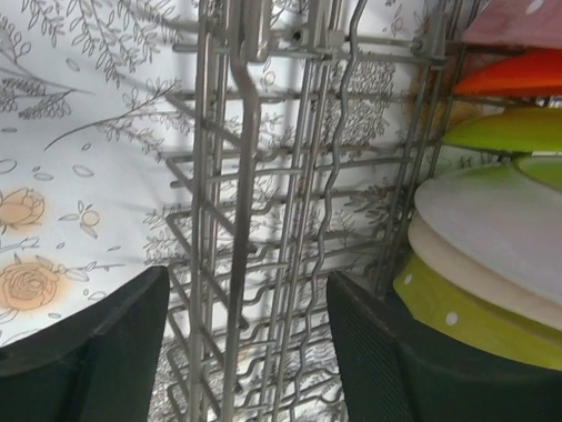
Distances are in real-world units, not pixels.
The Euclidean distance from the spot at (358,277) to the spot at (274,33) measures 174 millimeters.
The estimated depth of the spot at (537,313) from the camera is 177 millimeters.
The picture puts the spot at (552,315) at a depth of 173 millimeters.
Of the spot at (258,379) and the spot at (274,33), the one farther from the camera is the spot at (258,379).
